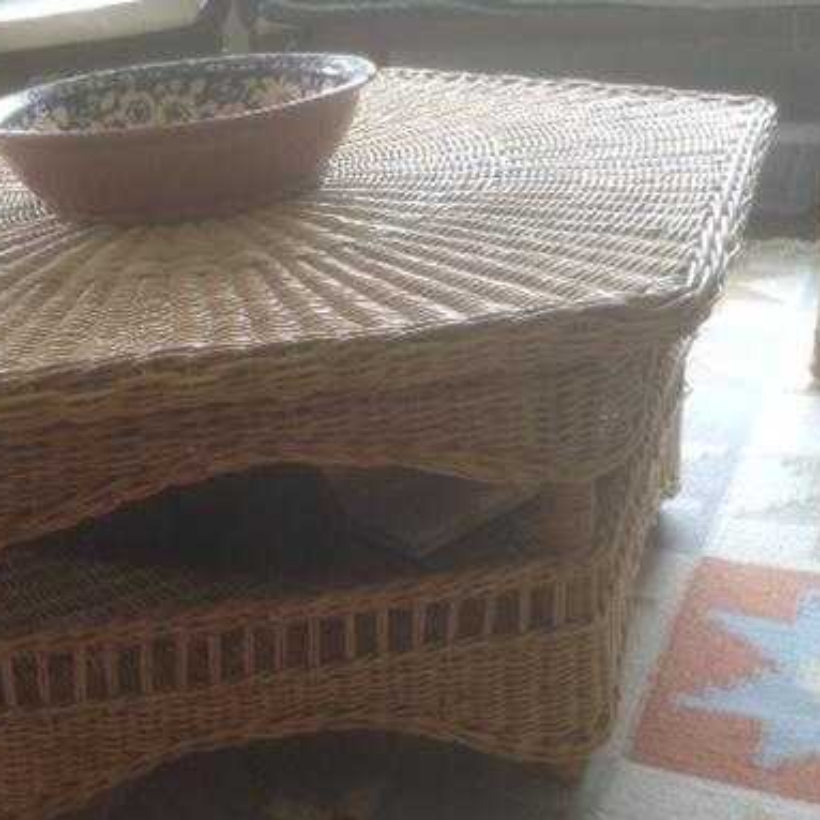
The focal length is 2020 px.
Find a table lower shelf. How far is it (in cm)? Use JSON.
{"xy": [215, 651], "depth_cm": 151.9}
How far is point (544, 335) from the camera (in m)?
1.358
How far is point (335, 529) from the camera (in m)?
1.610
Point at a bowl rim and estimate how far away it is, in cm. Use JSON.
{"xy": [28, 95], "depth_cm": 179.3}
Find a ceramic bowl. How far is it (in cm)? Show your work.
Pixel: (178, 135)
Edges: (3, 153), (354, 110)
Size in pixels = √((354 − 3)² + (153 − 110)²) = 354 px
Physical size ≈ 28.5 cm
Distance from the camera = focal length × physical size / size in pixels = 2020 × 28.5 / 354 = 162.6 cm
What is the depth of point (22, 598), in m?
1.550
